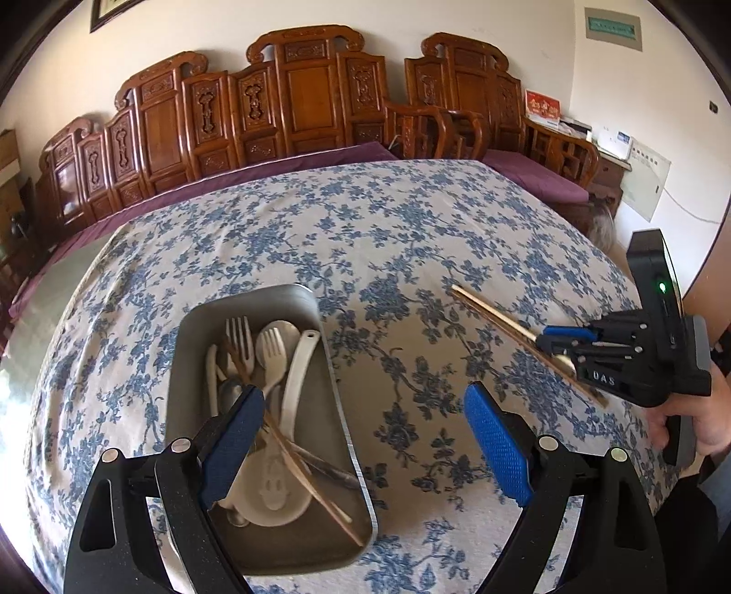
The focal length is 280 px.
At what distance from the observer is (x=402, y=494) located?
0.164 m

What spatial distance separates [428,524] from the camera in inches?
5.75

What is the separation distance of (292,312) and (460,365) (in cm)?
15.7

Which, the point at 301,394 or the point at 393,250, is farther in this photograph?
the point at 393,250

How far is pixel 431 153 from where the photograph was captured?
2.637 feet

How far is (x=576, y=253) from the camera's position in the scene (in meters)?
0.361

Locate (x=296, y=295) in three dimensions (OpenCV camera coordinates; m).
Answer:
(-0.058, -0.013, 0.233)

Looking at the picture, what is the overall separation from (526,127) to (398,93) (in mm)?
739

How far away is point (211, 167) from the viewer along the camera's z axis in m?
1.009

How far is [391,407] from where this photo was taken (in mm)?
211

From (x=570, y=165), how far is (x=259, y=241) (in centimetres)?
140.9

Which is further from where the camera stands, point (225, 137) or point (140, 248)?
point (225, 137)

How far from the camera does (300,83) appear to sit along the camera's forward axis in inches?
35.50

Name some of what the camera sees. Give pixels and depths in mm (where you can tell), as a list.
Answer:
- metal tray [341,412]
- blue floral tablecloth [411,219]: 411 mm

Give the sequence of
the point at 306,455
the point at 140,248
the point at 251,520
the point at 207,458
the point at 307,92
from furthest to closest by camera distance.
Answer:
the point at 307,92 → the point at 140,248 → the point at 306,455 → the point at 251,520 → the point at 207,458

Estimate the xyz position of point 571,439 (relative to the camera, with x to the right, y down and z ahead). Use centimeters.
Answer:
(17.8, 11.1, 17.4)

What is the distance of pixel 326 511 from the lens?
0.505 feet

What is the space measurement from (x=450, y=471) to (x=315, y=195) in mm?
475
